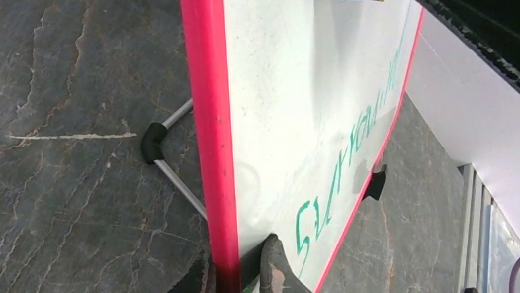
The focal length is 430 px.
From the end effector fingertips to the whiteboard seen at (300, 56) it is 66 millimetres.
